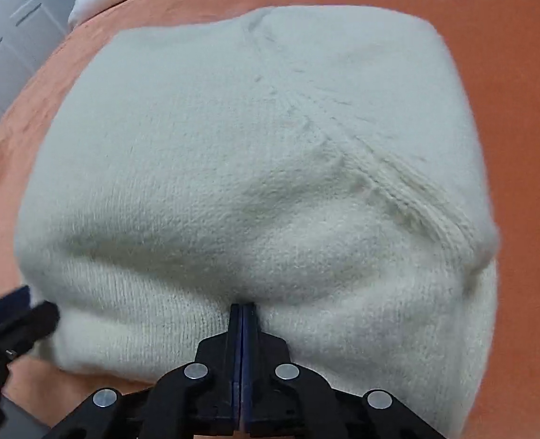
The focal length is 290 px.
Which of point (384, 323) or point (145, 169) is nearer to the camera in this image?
point (384, 323)

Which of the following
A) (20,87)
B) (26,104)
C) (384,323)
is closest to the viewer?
(384,323)

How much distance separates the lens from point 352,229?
0.310 feet

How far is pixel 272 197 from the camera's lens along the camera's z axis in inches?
3.96

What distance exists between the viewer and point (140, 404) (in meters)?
0.06

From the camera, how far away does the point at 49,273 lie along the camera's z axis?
12.1 cm

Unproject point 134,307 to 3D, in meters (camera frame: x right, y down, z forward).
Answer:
(-0.059, 0.038, 0.115)

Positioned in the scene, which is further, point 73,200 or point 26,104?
point 26,104

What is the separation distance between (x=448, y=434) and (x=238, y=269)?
0.360ft

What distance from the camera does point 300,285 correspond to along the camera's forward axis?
9.9cm

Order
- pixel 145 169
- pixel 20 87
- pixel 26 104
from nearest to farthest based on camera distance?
pixel 145 169 < pixel 26 104 < pixel 20 87

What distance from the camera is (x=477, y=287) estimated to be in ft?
0.29

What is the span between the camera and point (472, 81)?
0.572ft

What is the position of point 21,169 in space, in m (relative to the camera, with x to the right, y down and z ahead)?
(-0.357, -0.083, 0.309)

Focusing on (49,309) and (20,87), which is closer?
(49,309)

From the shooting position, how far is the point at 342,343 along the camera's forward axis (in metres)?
0.09

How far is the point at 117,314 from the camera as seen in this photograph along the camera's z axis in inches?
4.60

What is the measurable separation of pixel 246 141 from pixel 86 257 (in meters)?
0.09

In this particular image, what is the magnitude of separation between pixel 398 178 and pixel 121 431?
0.11m

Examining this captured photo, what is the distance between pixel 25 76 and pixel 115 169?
1696 millimetres

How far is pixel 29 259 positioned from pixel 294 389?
0.15 meters

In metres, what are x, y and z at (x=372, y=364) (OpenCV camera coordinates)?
(0.038, 0.051, 0.092)

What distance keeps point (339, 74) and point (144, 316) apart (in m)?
0.14
